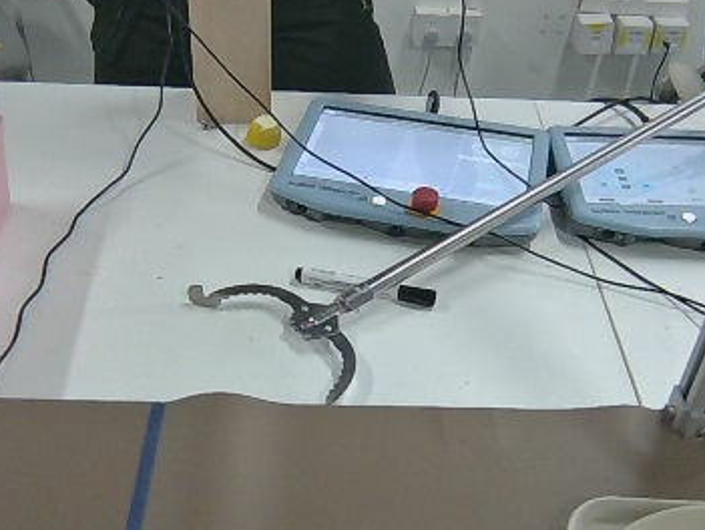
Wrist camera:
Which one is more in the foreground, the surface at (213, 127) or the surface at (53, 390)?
the surface at (53, 390)
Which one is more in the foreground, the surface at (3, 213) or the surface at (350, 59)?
the surface at (3, 213)
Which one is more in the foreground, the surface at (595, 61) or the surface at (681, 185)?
the surface at (681, 185)
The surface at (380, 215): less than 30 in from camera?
no
